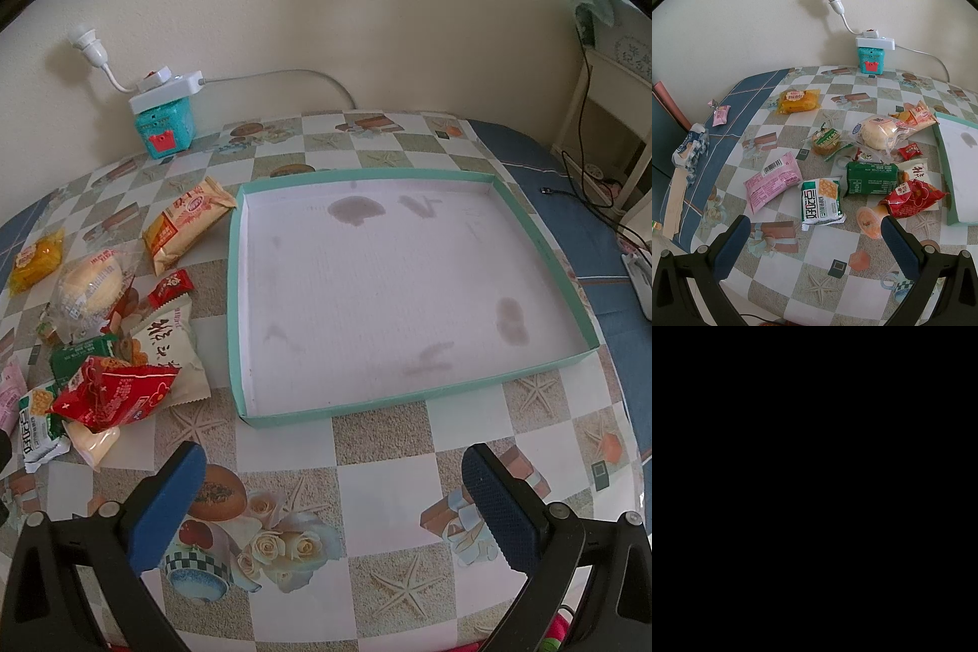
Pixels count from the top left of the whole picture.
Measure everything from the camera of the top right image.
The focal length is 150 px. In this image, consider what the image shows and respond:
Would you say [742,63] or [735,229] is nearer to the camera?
[735,229]

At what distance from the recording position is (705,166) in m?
0.34

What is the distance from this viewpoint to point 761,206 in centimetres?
22.8

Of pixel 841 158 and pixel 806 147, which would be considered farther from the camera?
pixel 806 147

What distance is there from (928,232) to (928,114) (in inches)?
8.30

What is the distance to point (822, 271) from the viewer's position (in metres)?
0.17

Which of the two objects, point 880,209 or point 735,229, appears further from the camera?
point 880,209

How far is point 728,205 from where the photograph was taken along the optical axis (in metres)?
0.26

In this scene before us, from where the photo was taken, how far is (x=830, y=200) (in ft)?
0.66

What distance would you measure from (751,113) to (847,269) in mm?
442

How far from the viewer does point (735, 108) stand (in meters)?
0.46

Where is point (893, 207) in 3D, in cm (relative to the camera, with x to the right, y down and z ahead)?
(8.7, 4.8, 14.9)

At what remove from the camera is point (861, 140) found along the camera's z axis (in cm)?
20.4

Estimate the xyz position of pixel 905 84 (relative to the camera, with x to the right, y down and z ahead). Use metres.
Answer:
(0.263, -0.235, 0.355)

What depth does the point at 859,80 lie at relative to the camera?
1.291 feet

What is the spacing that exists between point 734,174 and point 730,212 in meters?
0.09

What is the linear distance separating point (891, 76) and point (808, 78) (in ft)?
0.87

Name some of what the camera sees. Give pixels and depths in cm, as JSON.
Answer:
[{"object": "snacks", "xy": [865, 173], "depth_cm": 20.0}]
